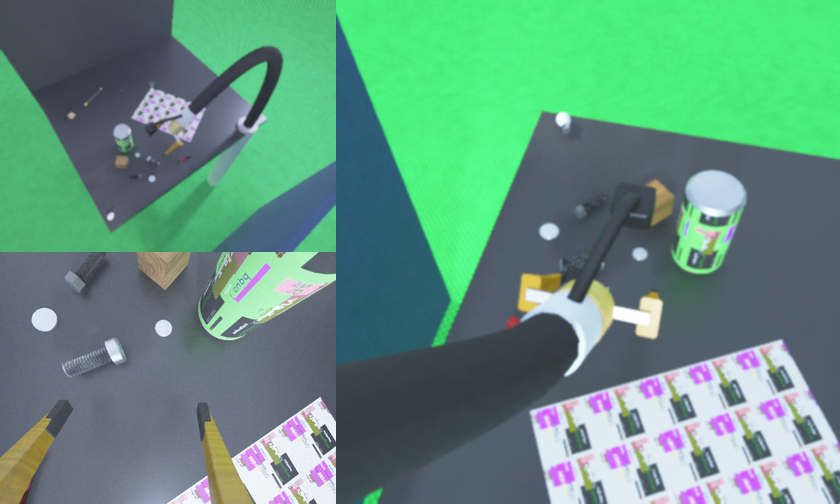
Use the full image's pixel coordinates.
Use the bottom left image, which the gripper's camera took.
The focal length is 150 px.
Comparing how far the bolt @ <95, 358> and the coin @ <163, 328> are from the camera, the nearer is the bolt.
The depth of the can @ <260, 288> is 85 mm.
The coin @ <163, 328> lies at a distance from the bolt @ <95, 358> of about 76 mm.
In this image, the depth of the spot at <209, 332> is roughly 158 mm.
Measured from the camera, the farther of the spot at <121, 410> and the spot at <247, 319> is the spot at <121, 410>.
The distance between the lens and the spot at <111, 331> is 157 mm.
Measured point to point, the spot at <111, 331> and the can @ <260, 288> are 134 mm apart.
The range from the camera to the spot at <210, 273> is 170 mm.
